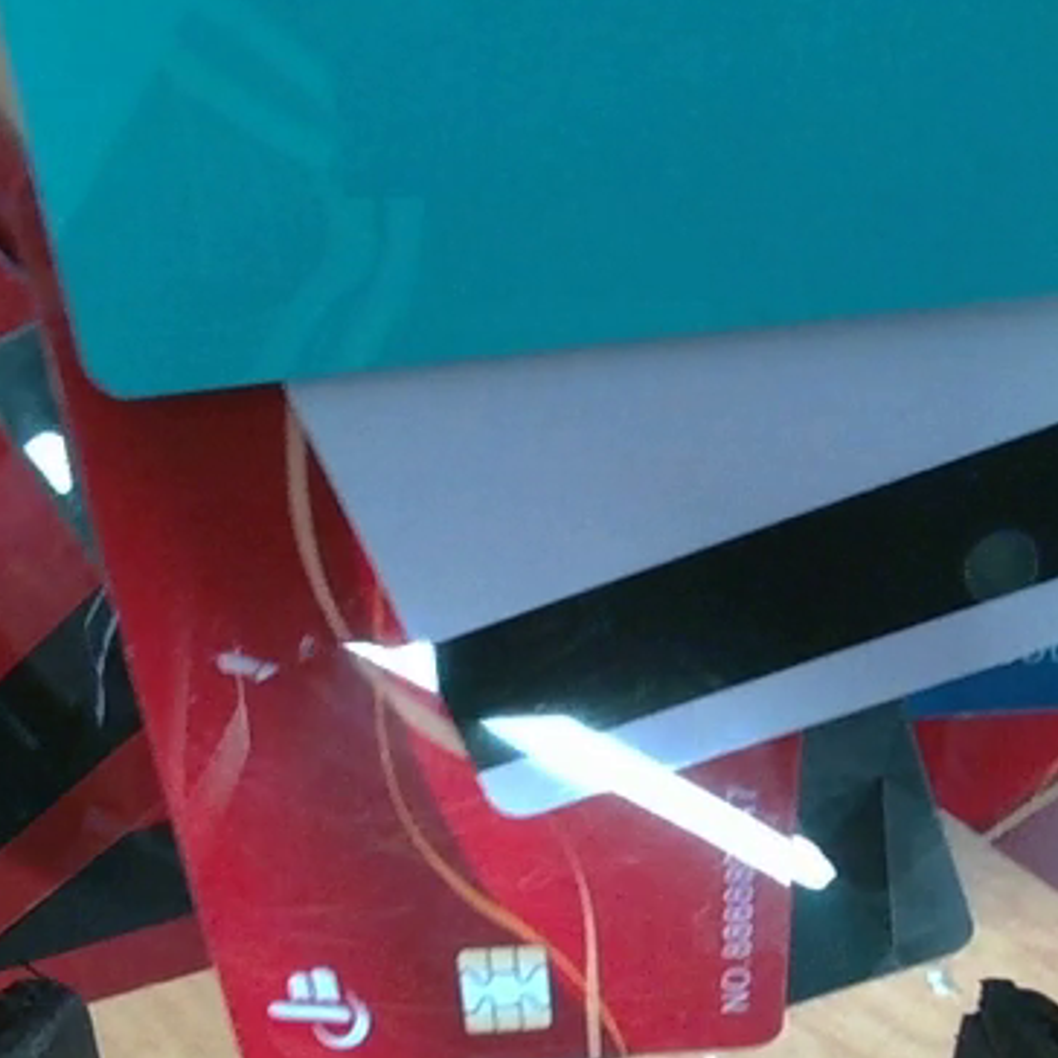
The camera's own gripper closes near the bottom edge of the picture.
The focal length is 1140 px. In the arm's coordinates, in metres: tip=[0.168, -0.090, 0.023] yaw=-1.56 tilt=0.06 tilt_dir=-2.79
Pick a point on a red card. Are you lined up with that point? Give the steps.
Red card: pixel (396, 925)
Going straight down, the gripper lands at: (520, 935)
Offset right in the image ≈ -0.012 m
Offset up in the image ≈ 0.000 m
Image right, in the arm's axes = (cos(yaw), sin(yaw)) = (cos(-1.56), sin(-1.56)) = (0.011, -1.000)
Image up, in the arm's axes = (-sin(yaw), cos(yaw)) = (1.000, 0.011)
Move = offset right × image right + offset up × image up = -0.012 × (0.011, -1.000) + 0.000 × (1.000, 0.011) = (0.000, 0.012) m
Target = tip + move = (0.168, -0.090) + (0.000, 0.012) = (0.168, -0.078) m
Length of the move = √(0.000² + 0.012²) = 0.012 m
Lined up (within 0.02 m)? 0.012 < 0.02, so yes
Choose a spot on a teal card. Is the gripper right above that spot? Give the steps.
Teal card: pixel (312, 170)
Going straight down, the gripper lands at: (520, 935)
Offset right in the image ≈ -0.014 m
Offset up in the image ≈ 0.066 m
Image right, in the arm's axes = (cos(yaw), sin(yaw)) = (cos(-1.56), sin(-1.56)) = (0.011, -1.000)
Image up, in the arm's axes = (-sin(yaw), cos(yaw)) = (1.000, 0.011)
Move = offset right × image right + offset up × image up = -0.014 × (0.011, -1.000) + 0.066 × (1.000, 0.011) = (0.066, 0.015) m
Target = tip + move = (0.168, -0.090) + (0.066, 0.015) = (0.234, -0.075) m
Length of the move = √(0.066² + 0.015²) = 0.068 m
Lined up (within 0.02 m)? 0.068 ≥ 0.02, so no
